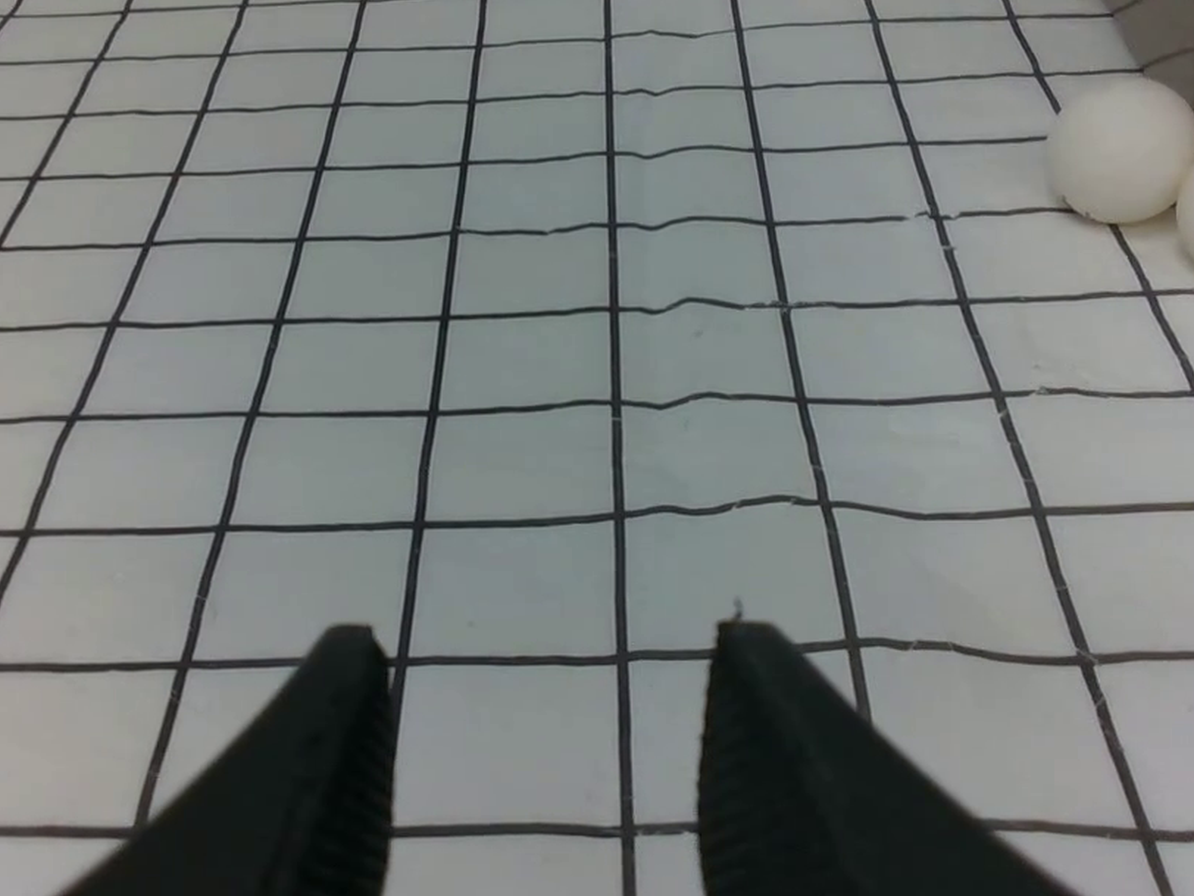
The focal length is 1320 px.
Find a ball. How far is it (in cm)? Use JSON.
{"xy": [1124, 137], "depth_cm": 37.1}
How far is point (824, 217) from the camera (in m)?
0.40
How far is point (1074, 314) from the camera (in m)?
0.36
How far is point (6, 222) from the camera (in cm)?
42.8
